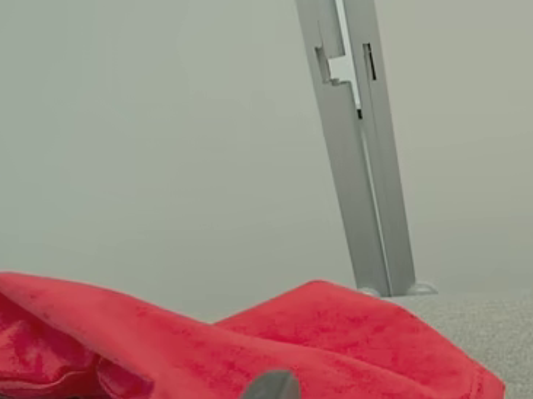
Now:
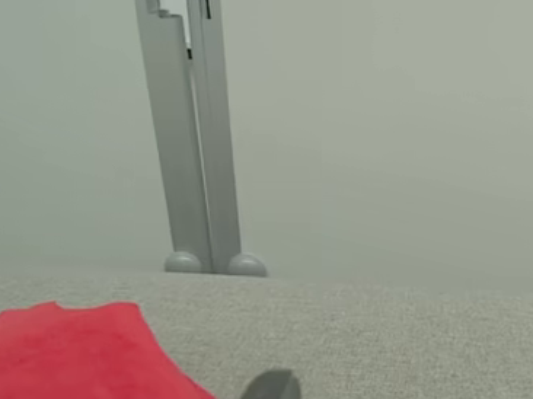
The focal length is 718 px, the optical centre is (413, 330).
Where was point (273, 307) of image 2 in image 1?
[475, 312]
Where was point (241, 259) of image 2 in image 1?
[416, 288]
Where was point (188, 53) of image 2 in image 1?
[358, 113]
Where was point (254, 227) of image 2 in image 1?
[425, 254]
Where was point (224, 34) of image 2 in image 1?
[389, 91]
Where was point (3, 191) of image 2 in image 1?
[211, 253]
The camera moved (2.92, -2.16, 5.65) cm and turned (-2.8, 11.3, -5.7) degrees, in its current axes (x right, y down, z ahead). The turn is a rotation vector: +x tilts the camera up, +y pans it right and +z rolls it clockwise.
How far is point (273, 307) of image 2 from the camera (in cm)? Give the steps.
Match in image 1: (475, 312)
Lens distortion: small
Without the rotation = (475, 312) rotated by (2.8, -11.3, 5.7) degrees = (336, 276)
Parallax in x = 336 - 273 = 63 px
Pixels from centre = 336 - 413 = -77 px
Depth = (focal length * move right - pixels from centre * move ahead) / parallax = (718 * 2.92 - (-77) * 5.65) / 63 = (2096.56 - (-435.05)) / 63 = 2531.61 / 63 = 40.2 cm
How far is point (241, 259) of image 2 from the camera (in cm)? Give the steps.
Match in image 1: (416, 288)
Lens distortion: small
Without the rotation = (416, 288) rotated by (2.8, -11.3, 5.7) degrees = (279, 245)
Parallax in x = 279 - 241 = 38 px
Pixels from centre = 279 - 413 = -134 px
Depth = (focal length * move right - pixels from centre * move ahead) / parallax = (718 * 2.92 - (-134) * 5.65) / 38 = (2096.56 - (-757.1)) / 38 = 2853.66 / 38 = 75.1 cm
